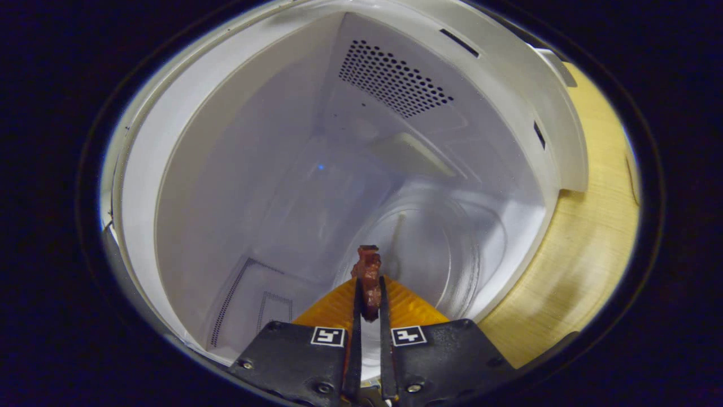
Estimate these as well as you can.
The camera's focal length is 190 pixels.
How far would I have to move to get from pixel (449, 285) to pixel (295, 222) in a straight line, in centimeters? Leave out the unit.

25.3

Pixel (500, 206) vs pixel (295, 222): is the first one nearer the camera? Write 1 for yes and 0 for no.

1

I want to know how far pixel (318, 337) is from the camera. In centimeters, please. Leave out the unit.

5.6

Depth reading at pixel (449, 285), in centimeters? Leave out the unit.

14.1

Find which of pixel (323, 278) and pixel (384, 297) lies farther from the camera.

pixel (323, 278)

